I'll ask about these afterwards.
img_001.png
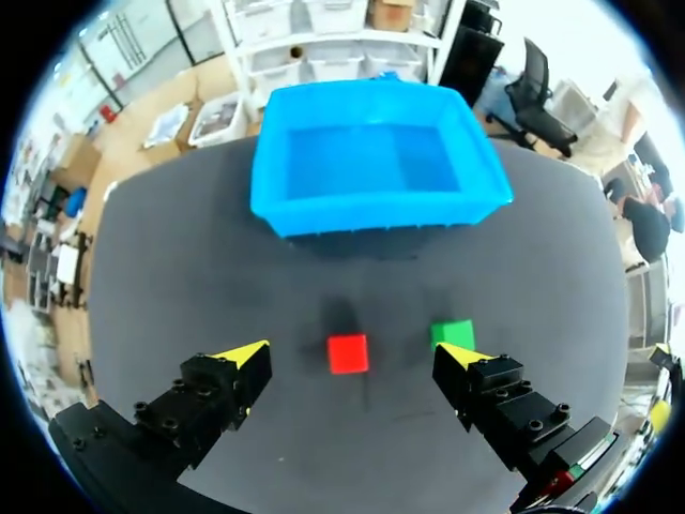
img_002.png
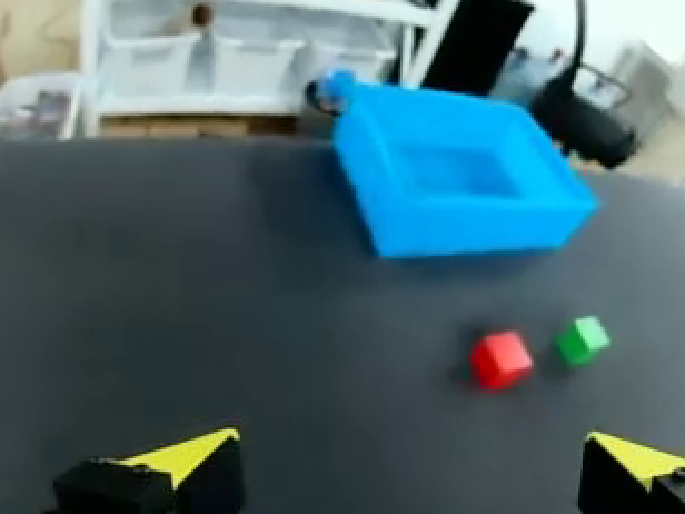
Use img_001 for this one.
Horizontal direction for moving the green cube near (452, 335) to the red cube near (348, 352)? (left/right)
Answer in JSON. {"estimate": "left"}
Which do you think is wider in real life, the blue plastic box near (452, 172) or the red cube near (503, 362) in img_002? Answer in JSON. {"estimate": "blue plastic box"}
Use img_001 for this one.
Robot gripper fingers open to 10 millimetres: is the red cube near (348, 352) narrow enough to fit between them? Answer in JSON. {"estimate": false}
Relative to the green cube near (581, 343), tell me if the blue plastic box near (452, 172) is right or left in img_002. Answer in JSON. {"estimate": "left"}
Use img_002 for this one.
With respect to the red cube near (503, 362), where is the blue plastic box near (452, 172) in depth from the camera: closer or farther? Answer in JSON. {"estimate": "farther"}
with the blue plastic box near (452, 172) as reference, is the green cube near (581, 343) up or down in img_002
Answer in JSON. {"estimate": "down"}
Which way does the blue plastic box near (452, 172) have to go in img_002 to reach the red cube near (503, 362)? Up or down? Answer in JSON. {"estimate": "down"}
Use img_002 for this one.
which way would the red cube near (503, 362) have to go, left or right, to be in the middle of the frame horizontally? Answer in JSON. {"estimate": "left"}
